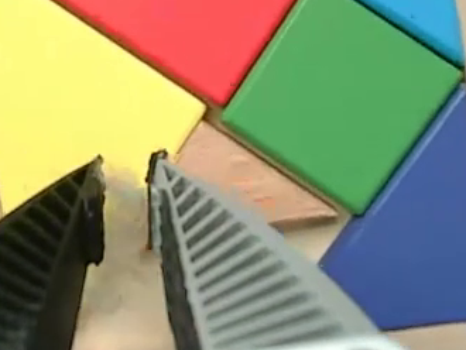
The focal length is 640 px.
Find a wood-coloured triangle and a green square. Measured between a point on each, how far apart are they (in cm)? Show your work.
Wood-coloured triangle: at (213, 157), depth ~ 13.3 cm
Green square: at (342, 92), depth ~ 12.8 cm
Gap across the image ~ 2.9 cm
Depth gap = 13.3 - 12.8 = 0.5 cm
Straight-line distance = sqrt(gap across the image**2 + depth gap**2) = sqrt(2.9**2 + 0.5**2) = 2.9 cm
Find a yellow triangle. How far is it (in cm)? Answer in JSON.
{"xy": [65, 99], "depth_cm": 13.7}
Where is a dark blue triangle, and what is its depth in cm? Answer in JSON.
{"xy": [417, 263], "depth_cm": 12.9}
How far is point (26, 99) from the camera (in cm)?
13.8
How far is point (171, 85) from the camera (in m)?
0.133
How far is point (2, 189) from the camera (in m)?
0.142
